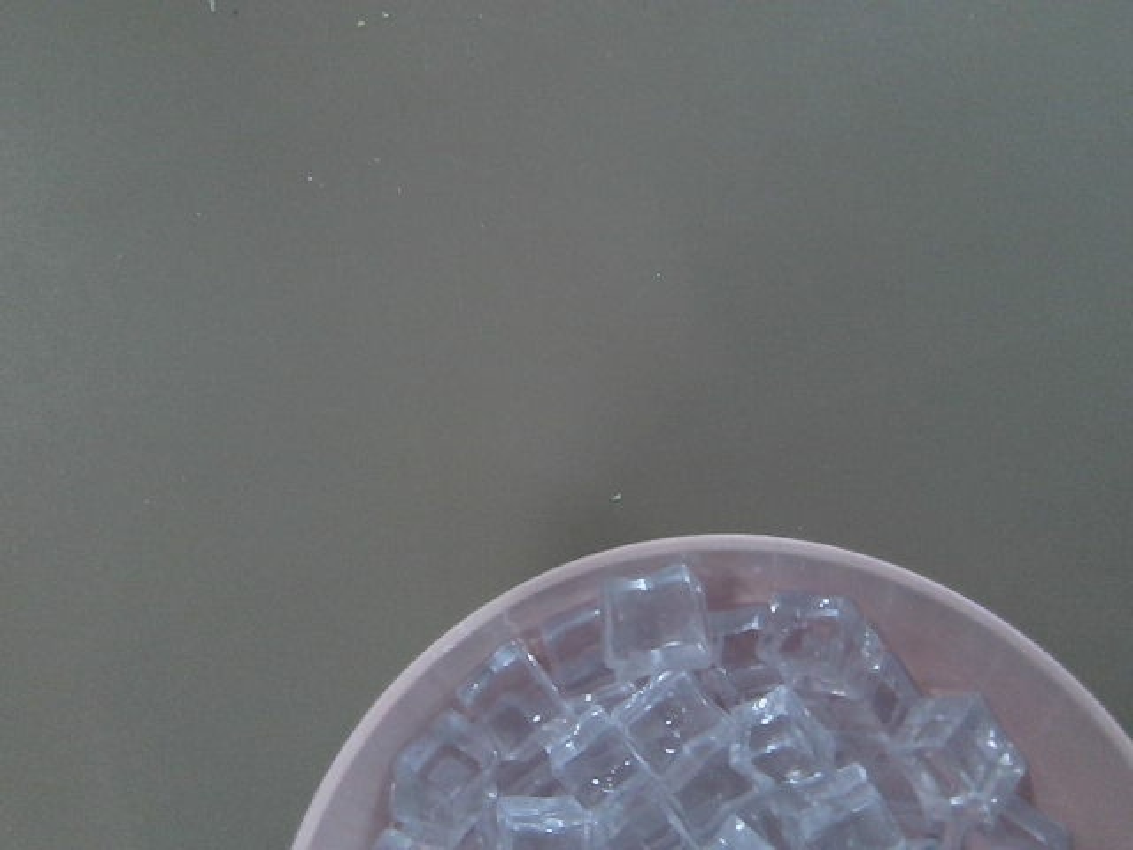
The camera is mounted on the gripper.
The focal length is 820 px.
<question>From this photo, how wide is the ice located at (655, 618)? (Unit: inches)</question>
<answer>1.0</answer>
